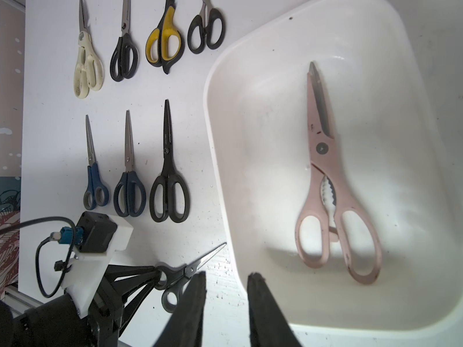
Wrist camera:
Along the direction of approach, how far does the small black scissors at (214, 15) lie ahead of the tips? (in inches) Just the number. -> 10.4
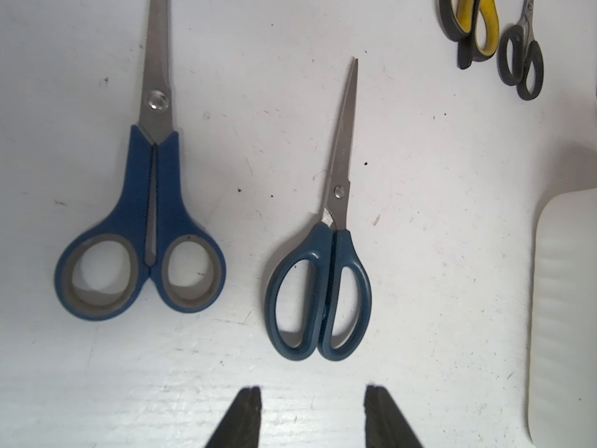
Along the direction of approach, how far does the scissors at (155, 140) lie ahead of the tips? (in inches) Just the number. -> 3.2
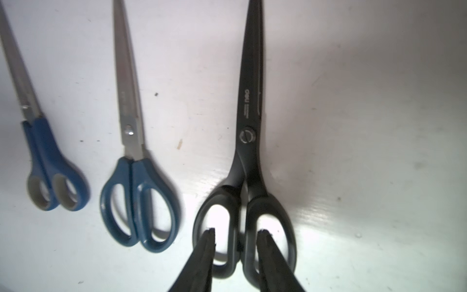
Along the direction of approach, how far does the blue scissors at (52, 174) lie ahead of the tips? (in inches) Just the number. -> 1.8
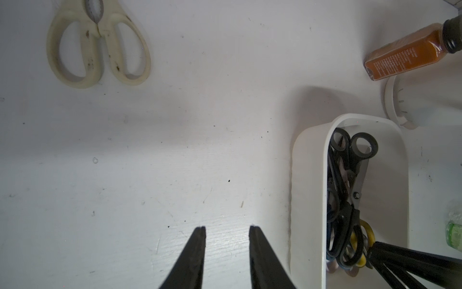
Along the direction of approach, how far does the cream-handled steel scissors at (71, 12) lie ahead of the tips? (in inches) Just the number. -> 4.8
